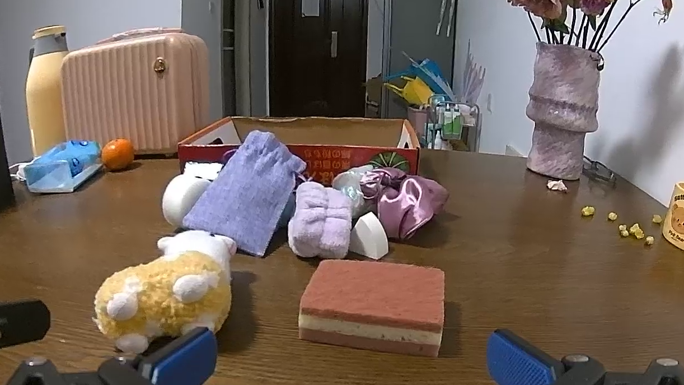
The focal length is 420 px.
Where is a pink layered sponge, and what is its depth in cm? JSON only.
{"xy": [373, 306], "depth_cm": 27.8}
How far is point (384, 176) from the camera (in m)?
0.434
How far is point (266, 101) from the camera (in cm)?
489.8
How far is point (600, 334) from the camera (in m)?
0.293
